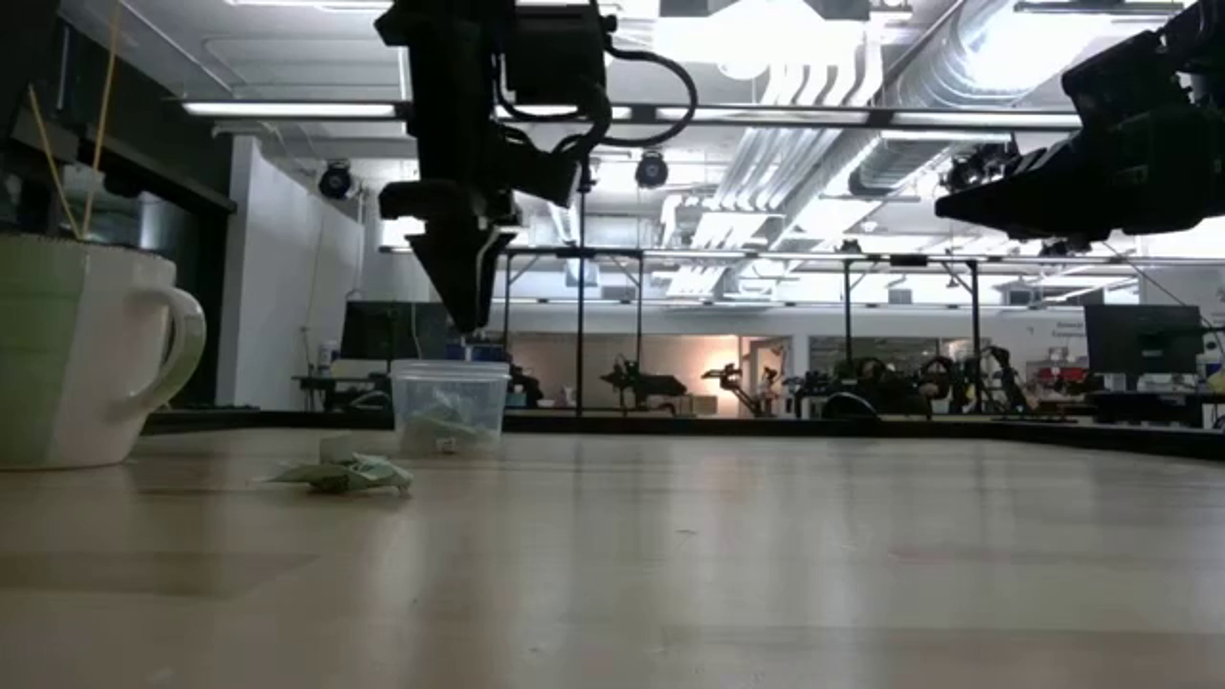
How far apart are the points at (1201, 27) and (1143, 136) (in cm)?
9.2
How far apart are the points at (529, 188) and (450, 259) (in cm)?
7.2
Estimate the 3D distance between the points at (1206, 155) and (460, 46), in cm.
41.7
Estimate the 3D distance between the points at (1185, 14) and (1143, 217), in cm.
14.0
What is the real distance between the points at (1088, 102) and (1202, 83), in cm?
6.3
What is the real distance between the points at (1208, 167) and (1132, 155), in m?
0.05
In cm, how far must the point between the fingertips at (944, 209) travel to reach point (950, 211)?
0.6
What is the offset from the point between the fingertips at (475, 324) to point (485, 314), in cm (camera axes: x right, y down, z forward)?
0.3, -0.8, 1.9
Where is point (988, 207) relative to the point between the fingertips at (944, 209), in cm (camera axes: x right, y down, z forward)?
2.0, 0.2, -1.5
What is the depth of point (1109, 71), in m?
0.37
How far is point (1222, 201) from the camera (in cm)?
36.5
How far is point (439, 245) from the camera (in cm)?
41.9
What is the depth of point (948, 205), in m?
0.41
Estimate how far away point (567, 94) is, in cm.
43.8
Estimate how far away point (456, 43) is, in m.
0.41
